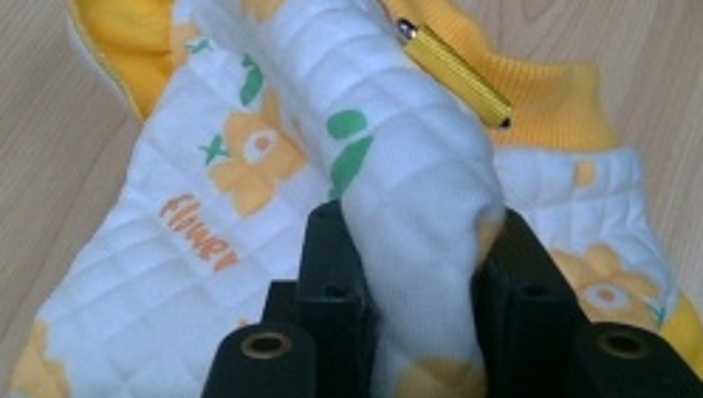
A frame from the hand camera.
lens-to-spot at pixel (55,328) distance (centimeters) ... 10.7
3D dist the spot at pixel (354,379) to the spot at pixel (653,134) (centimeters) ... 20.4
sensor-to-spot at pixel (653,134) distance (centimeters) ... 23.8
the spot at pixel (518,43) vs the spot at pixel (354,379) closest ... spot at pixel (354,379)
